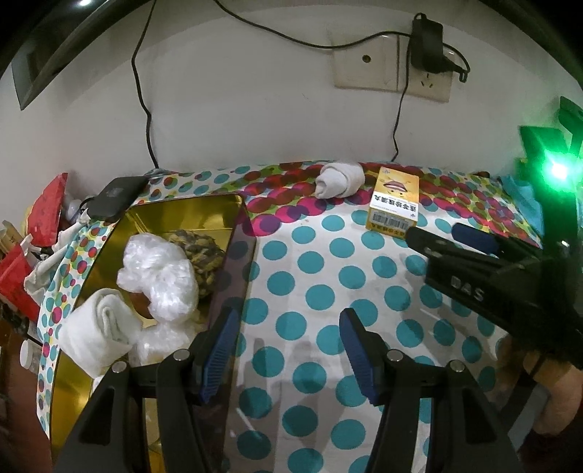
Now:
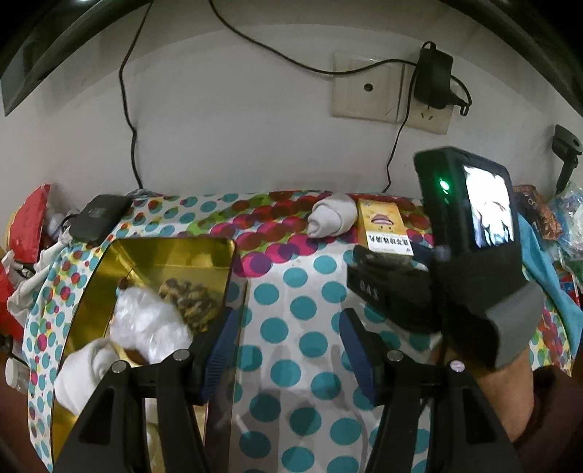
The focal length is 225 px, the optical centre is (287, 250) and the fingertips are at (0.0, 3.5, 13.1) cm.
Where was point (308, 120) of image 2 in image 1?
[312, 93]
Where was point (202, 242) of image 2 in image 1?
[213, 202]
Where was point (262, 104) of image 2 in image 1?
[267, 80]
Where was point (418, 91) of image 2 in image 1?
[414, 59]
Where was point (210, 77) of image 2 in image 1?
[216, 60]
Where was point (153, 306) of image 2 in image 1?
[159, 246]
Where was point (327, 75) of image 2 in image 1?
[325, 50]
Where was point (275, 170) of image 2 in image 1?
[284, 142]
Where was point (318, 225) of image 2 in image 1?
[325, 186]
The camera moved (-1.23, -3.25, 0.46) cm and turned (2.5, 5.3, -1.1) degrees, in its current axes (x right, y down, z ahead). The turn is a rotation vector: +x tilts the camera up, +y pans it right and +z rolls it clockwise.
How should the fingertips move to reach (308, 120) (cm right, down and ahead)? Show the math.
In image 1: (312, 93)
Lens distortion: too large to triangulate
Depth ≈ 24.1 cm
Right of the camera ≈ 2.6 cm
Down from the camera ≈ -15.9 cm
From the fingertips = (right, down, depth) - fingertips = (2.6, -15.9, 24.1) - (0.0, 3.5, 13.1) = (2.6, -19.4, 11.0) cm
If I closed now, would that point be between the fingertips? no
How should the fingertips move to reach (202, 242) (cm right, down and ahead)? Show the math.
In image 1: (213, 202)
Lens distortion: too large to triangulate
Depth ≈ 19.0 cm
Right of the camera ≈ -7.6 cm
Down from the camera ≈ -0.7 cm
From the fingertips = (right, down, depth) - fingertips = (-7.6, -0.7, 19.0) - (0.0, 3.5, 13.1) = (-7.6, -4.2, 5.9) cm
If I closed now, would that point be between the fingertips? no
